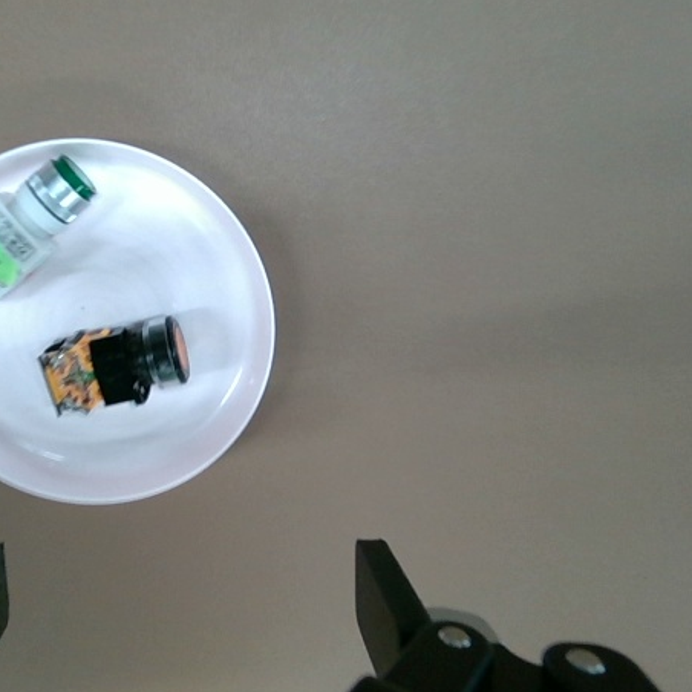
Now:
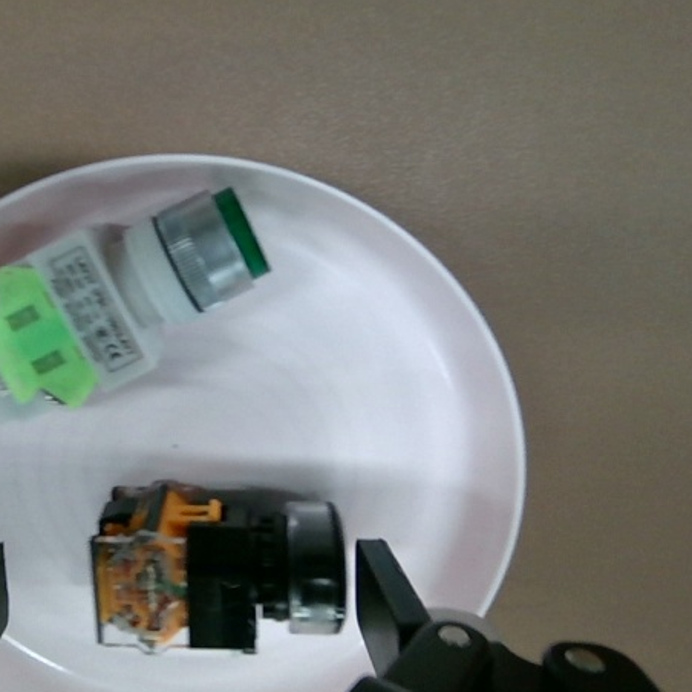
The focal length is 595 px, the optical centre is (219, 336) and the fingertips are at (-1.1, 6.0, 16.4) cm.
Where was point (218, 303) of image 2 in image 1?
[72, 217]
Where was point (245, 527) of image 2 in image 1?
[119, 334]
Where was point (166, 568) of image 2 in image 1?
[81, 364]
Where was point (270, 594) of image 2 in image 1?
[139, 365]
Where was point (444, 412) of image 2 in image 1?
[225, 255]
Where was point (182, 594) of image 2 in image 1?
[93, 376]
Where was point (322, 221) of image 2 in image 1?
[124, 162]
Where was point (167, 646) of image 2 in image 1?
[95, 409]
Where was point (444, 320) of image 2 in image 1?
[206, 202]
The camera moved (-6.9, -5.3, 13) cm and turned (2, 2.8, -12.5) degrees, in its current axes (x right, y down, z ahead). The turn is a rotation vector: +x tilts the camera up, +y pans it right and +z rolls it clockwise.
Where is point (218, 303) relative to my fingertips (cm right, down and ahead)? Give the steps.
In image 1: (72, 217)
Lens distortion: small
With the camera's turn undone = (72, 217) rotated by (-2, -2.8, 12.5) degrees = (69, 205)
Shift in x = 69 - 218 = -149 px
Pixels from centre = 69 - 219 = -150 px
Depth = (focal length · move right - pixels from centre · move ahead) / shift = (595 · (-6.9) - (-150) · 13) / (-149) = (-4105.5 - (-1950)) / (-149) = -2155.5 / (-149) = 14.5 cm
Right of the camera = (x - centre x) · depth / focal length = (218 - 219) · 14.5 / 595 = 0.0 cm
Down from the camera = (y - centre y) · depth / focal length = (303 - 336) · 14.5 / 595 = -0.8 cm
Offset = (right, down, depth) - fingertips = (0.0, -0.8, 14.5) - (-1.1, 6.0, 16.4) = (1.1, -6.8, -1.9) cm
Between the fingers? no
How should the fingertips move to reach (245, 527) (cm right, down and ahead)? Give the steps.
In image 1: (119, 334)
Lens distortion: small
With the camera's turn undone = (119, 334) rotated by (-2, -2.8, 12.5) degrees = (90, 330)
Shift in y = 330 - 527 = -197 px
Pixels from centre = 330 - 336 = -6 px
Depth = (focal length · move down - pixels from centre · move ahead) / shift = (595 · (-5.3) - (-6) · 13) / (-197) = (-3153.5 - (-78)) / (-197) = -3075.5 / (-197) = 15.6 cm
Right of the camera = (x - centre x) · depth / focal length = (245 - 219) · 15.6 / 595 = 0.7 cm
Down from the camera = (y - centre y) · depth / focal length = (527 - 336) · 15.6 / 595 = 5.0 cm
Offset = (right, down, depth) - fingertips = (0.7, 5.0, 15.6) - (-1.1, 6.0, 16.4) = (1.8, -1.0, -0.8) cm
Between the fingers? yes
